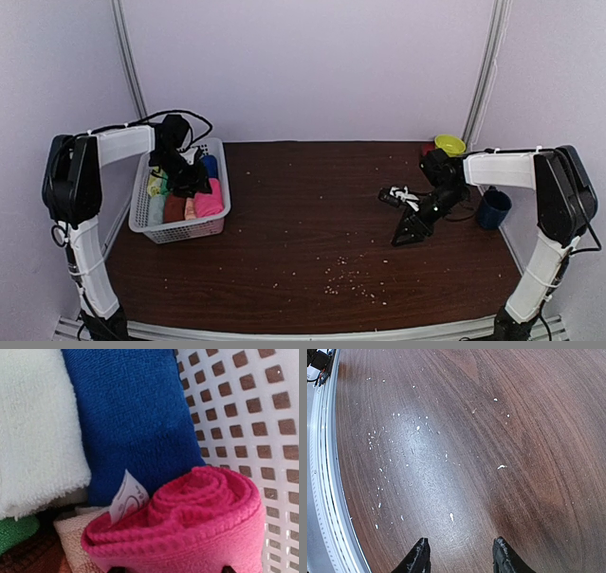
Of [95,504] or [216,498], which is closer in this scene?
[216,498]

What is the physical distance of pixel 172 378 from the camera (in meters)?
0.085

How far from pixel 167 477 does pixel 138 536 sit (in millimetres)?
31

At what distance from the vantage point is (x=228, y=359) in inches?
3.01

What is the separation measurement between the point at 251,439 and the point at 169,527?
0.054 m

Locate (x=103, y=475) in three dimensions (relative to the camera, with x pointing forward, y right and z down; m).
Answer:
(0.087, -0.020, 0.006)

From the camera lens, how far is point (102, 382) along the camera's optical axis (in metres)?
0.076

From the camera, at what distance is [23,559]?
8.0 centimetres

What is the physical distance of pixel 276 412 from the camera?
67 mm

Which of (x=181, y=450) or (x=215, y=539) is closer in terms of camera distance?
(x=215, y=539)

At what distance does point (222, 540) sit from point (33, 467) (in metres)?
0.071

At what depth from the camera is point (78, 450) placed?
0.077m

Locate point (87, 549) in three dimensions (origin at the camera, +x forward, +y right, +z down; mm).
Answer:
(72, -25, 34)

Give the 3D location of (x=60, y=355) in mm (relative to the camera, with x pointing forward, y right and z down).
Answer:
(74, -39, -44)

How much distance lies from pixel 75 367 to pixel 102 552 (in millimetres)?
73

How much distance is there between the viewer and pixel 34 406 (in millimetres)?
67

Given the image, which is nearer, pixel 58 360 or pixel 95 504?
pixel 58 360

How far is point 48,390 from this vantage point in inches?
2.70

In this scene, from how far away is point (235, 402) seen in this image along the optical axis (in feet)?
0.275

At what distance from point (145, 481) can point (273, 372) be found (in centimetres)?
6.8

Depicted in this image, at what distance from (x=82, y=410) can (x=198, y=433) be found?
66mm
